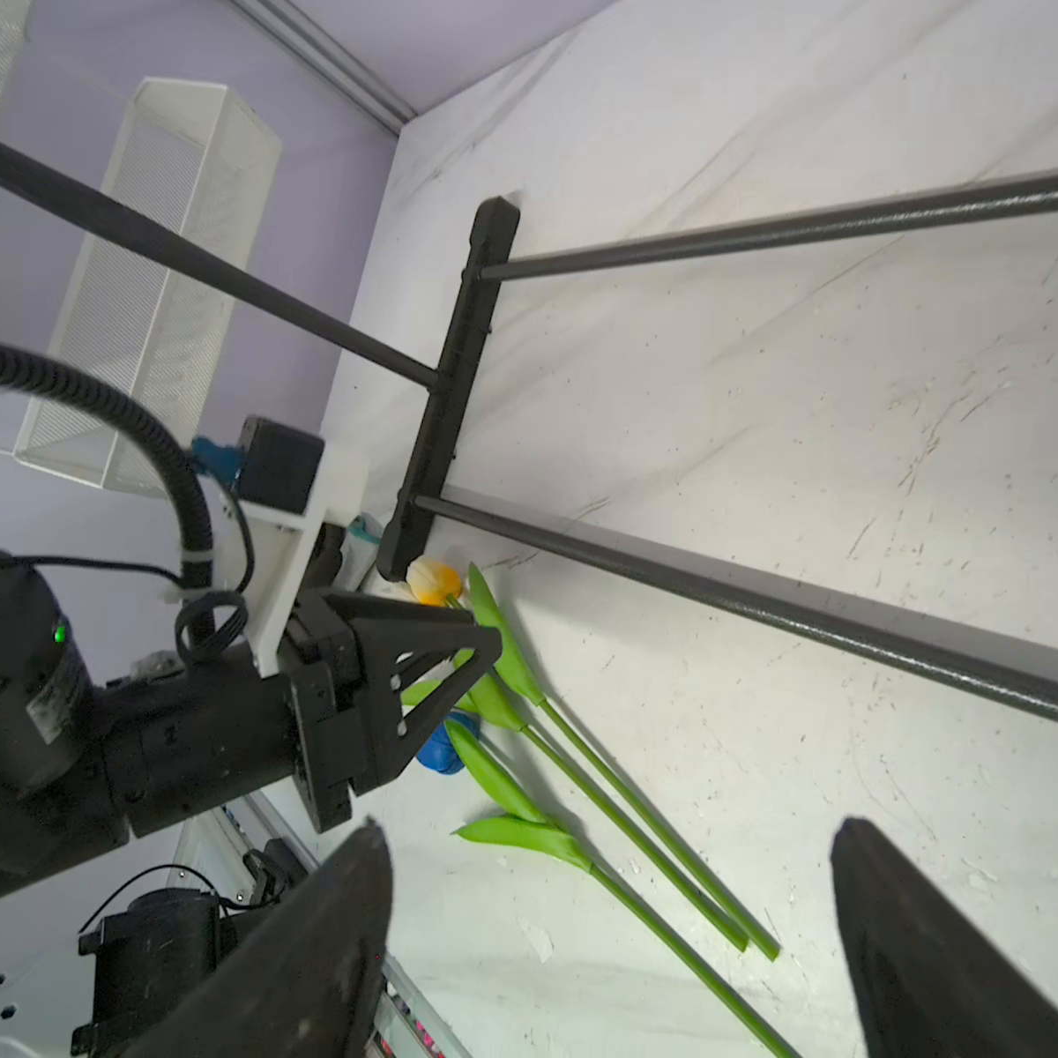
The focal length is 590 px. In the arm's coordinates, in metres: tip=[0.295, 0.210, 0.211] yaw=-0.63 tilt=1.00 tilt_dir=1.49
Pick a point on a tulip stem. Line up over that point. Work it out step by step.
Tulip stem: pixel (706, 905)
Spot straight below the gripper: (915, 789)
Error right in the picture ~ -0.099 m
Error up in the picture ~ -0.052 m
Picture right, in the arm's axes = (cos(yaw), sin(yaw)) = (cos(-0.63), sin(-0.63)) = (0.808, -0.589)
Picture up, in the arm's axes = (-sin(yaw), cos(yaw)) = (0.589, 0.808)
Move = error right * picture right + error up * picture up = -0.099 * (0.808, -0.589) + (-0.052) * (0.589, 0.808) = (-0.111, 0.016) m
Target = tip + move = (0.295, 0.210) + (-0.111, 0.016) = (0.184, 0.226) m
Length of the move = sqrt((-0.111)**2 + 0.016**2) = 0.112 m
Already lined up (within 0.02 m)? 0.112 >= 0.02, so no
